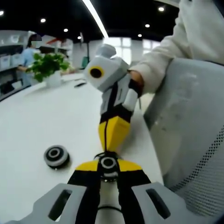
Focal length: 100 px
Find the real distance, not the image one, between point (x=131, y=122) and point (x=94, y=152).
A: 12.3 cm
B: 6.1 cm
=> A: 12.3 cm
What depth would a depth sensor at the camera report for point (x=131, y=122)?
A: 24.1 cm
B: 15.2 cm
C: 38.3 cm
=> A: 24.1 cm
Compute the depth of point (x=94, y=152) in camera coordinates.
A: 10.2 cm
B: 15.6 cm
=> B: 15.6 cm
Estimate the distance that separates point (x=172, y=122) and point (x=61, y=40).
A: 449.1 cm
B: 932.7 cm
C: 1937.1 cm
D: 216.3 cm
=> A: 449.1 cm
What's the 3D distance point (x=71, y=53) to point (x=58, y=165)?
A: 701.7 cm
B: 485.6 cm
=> B: 485.6 cm
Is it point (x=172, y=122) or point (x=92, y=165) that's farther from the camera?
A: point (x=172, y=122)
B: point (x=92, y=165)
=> A: point (x=172, y=122)
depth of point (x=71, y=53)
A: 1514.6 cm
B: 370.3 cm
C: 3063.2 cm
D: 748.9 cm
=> B: 370.3 cm
